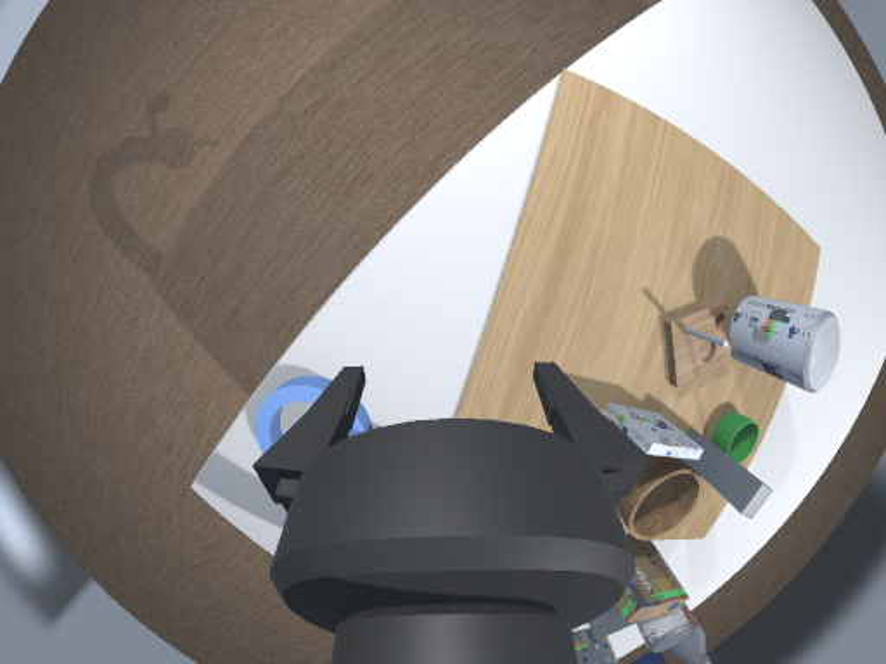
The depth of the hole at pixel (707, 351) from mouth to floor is 0.2in.
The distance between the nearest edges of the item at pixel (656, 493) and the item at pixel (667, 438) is 0.7in.
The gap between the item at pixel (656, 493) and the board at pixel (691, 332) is 2.4in.
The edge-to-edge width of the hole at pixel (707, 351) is 0.9in.
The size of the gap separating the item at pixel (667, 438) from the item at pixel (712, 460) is 2.2in.
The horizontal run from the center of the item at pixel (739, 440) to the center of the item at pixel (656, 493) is 5.1in.
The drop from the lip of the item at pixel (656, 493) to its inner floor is 2.5in.
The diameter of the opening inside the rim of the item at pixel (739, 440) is 2.0in.
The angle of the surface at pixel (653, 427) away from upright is 0 degrees.
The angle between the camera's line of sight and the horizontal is 78 degrees.
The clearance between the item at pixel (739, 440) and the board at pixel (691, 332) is 2.8in.
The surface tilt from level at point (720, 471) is 90 degrees.
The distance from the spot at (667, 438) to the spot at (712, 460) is 3.7in.
